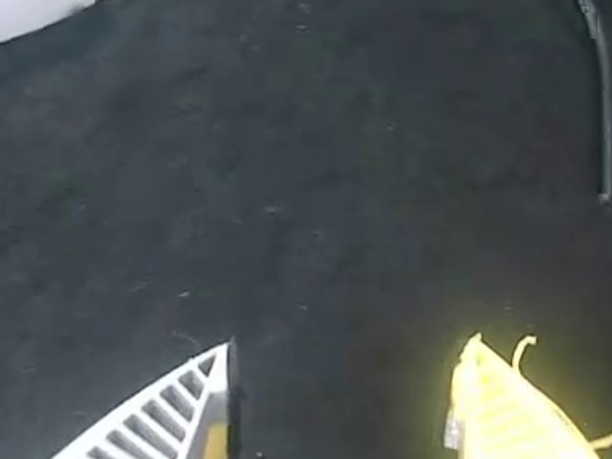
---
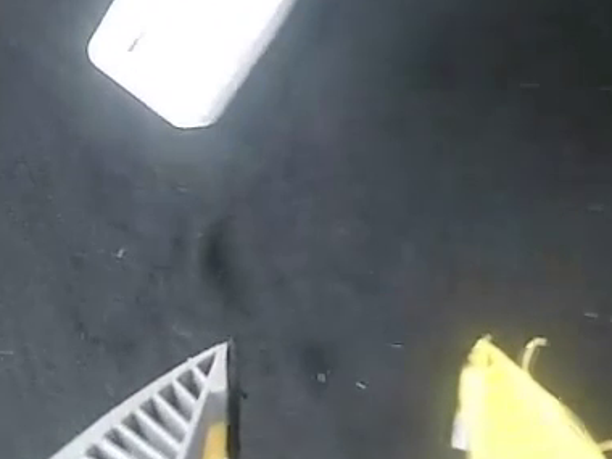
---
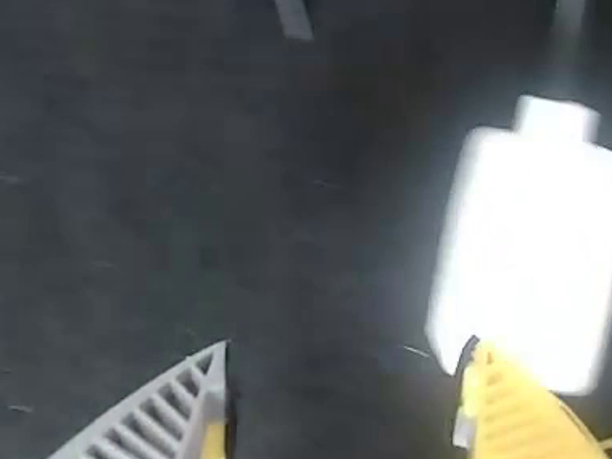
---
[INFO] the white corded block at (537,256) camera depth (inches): 5.6
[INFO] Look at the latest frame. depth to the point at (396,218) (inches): 6.4
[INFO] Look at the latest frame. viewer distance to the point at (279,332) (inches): 6.7
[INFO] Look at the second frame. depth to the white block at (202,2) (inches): 5.9
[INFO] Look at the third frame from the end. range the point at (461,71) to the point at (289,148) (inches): 1.9
